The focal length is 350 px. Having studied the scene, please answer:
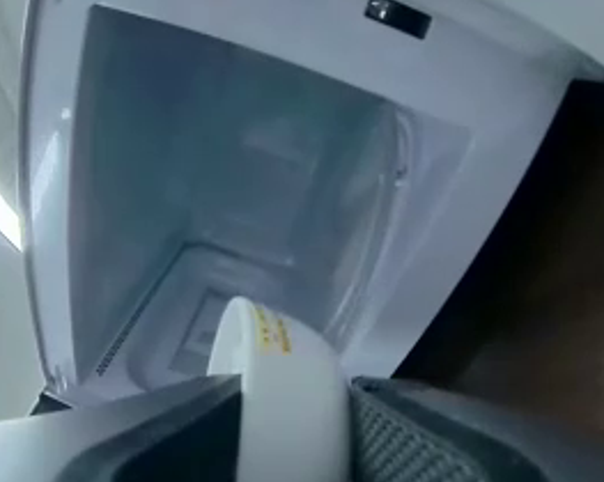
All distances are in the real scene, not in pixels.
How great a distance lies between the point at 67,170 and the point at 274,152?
26.8cm

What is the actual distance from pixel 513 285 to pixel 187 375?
0.28 meters

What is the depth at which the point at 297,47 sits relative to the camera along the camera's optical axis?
0.403 feet

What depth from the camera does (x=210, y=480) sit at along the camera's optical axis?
0.255ft

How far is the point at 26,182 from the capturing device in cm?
15.4

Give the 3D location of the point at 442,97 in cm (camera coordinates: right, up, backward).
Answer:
(5.7, 5.7, -12.6)

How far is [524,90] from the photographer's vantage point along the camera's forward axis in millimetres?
116

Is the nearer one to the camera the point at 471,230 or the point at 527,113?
the point at 527,113

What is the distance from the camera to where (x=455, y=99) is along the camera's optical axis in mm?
125

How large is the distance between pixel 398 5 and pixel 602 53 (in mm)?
79

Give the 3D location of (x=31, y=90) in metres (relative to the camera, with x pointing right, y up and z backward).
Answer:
(-0.131, 0.069, -0.133)

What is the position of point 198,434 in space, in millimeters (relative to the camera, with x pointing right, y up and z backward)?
(-23, -44, -72)

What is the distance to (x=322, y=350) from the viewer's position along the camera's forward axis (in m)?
0.11

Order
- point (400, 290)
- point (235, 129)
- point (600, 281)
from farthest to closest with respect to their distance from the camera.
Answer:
point (235, 129) > point (400, 290) > point (600, 281)

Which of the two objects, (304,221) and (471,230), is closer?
(471,230)

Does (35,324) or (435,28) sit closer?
(435,28)

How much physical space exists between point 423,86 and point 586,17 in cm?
6.6

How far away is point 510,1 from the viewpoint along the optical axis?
9.1cm

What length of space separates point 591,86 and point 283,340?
0.18 metres

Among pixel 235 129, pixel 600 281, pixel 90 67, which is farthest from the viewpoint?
pixel 235 129

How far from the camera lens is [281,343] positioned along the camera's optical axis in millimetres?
107

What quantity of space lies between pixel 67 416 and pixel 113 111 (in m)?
0.16

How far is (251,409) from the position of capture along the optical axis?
92 millimetres
